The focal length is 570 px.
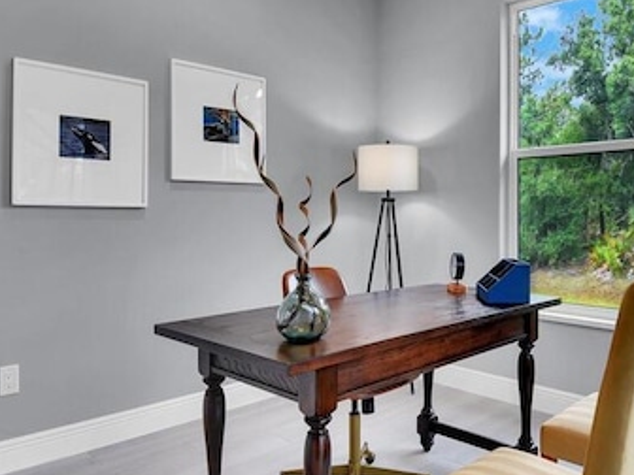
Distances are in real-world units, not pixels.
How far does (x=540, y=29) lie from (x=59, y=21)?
8.33 feet

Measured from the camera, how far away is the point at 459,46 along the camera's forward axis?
3.51 m

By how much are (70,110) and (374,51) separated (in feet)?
7.01

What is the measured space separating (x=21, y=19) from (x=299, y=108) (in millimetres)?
1518

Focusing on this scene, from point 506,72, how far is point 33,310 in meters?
2.79

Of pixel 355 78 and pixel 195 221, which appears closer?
pixel 195 221

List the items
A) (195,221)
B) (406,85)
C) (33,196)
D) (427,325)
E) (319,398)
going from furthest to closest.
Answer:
(406,85) > (195,221) > (33,196) > (427,325) > (319,398)

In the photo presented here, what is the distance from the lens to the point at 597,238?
2889mm

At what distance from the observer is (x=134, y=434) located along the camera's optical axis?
3081 mm

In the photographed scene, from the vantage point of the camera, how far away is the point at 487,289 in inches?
84.7

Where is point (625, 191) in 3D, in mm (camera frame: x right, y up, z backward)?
(1627, 243, -2742)

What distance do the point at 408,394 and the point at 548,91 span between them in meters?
2.02

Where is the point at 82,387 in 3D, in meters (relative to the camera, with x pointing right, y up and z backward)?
(-1.07, -0.70, -2.95)

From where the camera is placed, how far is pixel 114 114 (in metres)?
2.97

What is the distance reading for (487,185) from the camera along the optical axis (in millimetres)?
3374

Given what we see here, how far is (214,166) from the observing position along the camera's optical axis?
10.9 feet

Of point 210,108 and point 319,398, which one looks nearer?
point 319,398

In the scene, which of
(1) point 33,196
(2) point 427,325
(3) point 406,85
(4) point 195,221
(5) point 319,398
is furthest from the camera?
(3) point 406,85

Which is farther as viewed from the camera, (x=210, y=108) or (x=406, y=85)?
(x=406, y=85)

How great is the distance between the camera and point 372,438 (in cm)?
283

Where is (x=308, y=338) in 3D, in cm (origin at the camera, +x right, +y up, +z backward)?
(-1, -28, -161)

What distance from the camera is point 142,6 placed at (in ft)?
10.1

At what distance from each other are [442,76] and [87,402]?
107 inches
